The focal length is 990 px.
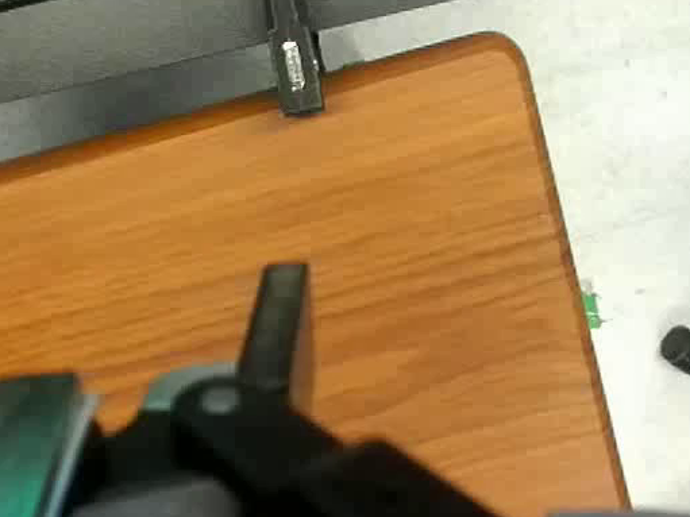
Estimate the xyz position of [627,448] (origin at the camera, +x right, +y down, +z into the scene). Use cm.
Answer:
(36.5, 24.6, 127.8)

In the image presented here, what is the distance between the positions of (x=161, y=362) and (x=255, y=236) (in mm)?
71

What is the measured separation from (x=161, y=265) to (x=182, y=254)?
0.01 m

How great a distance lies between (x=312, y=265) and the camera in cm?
43.8

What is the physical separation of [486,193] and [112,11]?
0.18 metres

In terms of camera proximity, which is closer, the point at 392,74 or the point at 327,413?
the point at 392,74

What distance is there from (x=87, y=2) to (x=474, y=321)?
21.6cm

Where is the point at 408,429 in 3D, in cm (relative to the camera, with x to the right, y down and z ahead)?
(3.0, 7.9, 46.2)

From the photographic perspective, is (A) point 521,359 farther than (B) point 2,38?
Yes

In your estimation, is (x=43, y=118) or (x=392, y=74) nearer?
(x=392, y=74)

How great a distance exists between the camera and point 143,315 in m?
0.44

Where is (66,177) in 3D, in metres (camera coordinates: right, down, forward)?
(-0.116, -0.034, 0.423)

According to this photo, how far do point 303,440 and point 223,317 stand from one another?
0.34 meters

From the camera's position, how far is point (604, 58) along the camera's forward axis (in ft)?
3.77

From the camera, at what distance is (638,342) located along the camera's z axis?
124.0cm

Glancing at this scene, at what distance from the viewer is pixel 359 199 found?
1.410 ft

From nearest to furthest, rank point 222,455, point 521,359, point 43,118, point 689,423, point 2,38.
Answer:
point 222,455 < point 2,38 < point 521,359 < point 43,118 < point 689,423

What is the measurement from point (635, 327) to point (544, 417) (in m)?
0.82

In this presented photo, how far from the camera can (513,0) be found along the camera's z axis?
1.13m

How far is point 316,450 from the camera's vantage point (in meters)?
0.10

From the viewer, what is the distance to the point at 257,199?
1.406 ft

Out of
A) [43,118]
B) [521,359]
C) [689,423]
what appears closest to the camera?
[521,359]

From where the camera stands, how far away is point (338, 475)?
9.6cm
